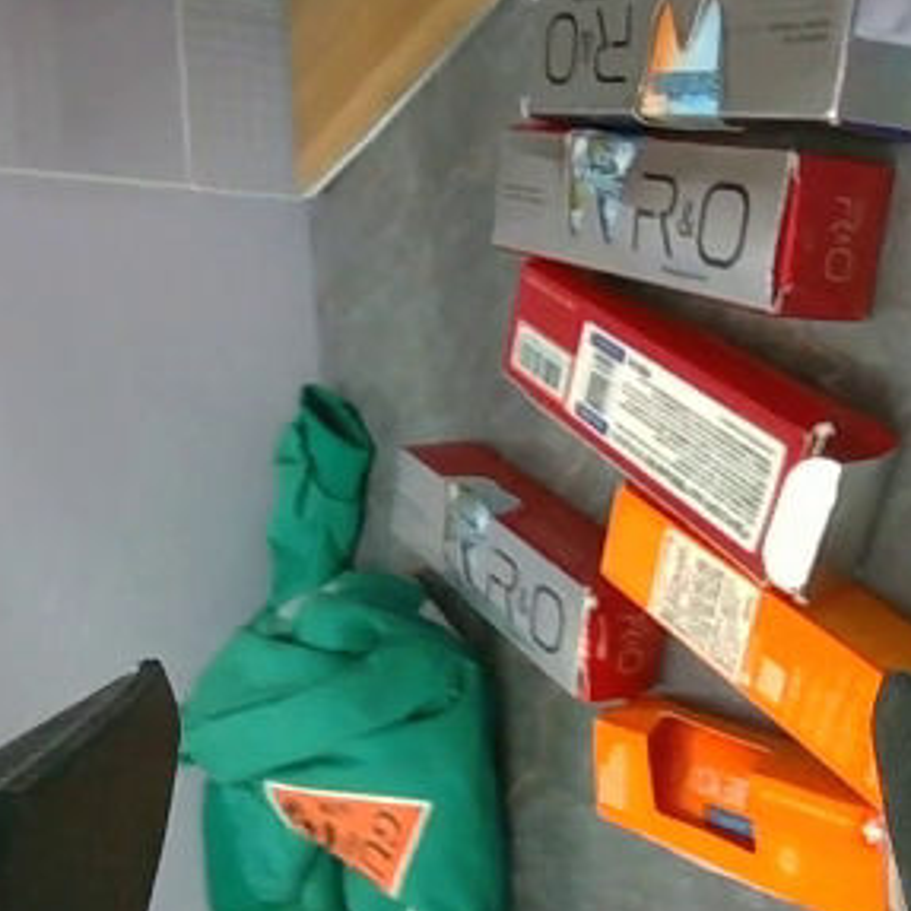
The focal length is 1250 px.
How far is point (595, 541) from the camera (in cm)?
51.1
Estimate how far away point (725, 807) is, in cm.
42.3
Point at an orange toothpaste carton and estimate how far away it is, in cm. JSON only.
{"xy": [817, 658], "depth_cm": 36.9}
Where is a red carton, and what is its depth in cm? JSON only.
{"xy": [760, 461], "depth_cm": 38.0}
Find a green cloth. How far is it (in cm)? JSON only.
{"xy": [338, 722], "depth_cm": 60.3}
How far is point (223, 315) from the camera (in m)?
0.87
